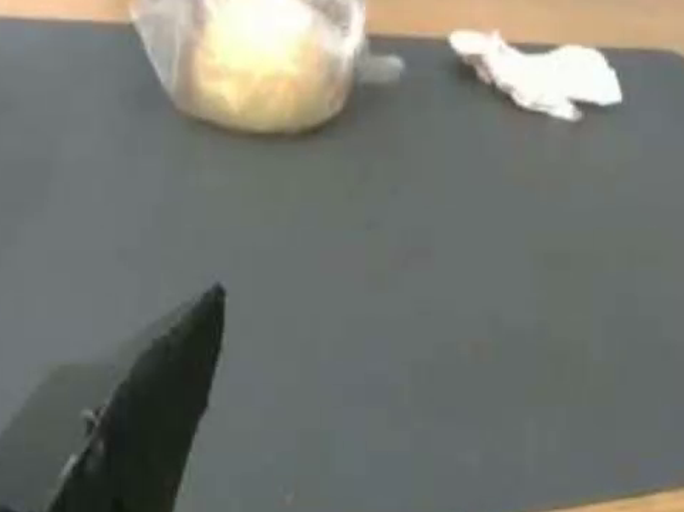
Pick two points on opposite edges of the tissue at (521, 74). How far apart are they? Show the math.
Real size ≈ 10.3 cm
Edge pixels: (467, 65), (620, 91)
Apparent size = √((620 − 467)² + (91 − 65)²) = 155 px
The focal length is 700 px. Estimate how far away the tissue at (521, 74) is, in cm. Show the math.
Distance from the camera = focal length × real size / apparent size = 700 × 10.3 / 155 = 46.5 cm
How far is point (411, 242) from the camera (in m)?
0.31
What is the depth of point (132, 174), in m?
0.33
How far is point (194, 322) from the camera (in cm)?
11.8
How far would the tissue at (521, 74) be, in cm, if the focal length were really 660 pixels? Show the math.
Distance from the camera = focal length × real size / apparent size = 660 × 10.3 / 155 = 43.9 cm
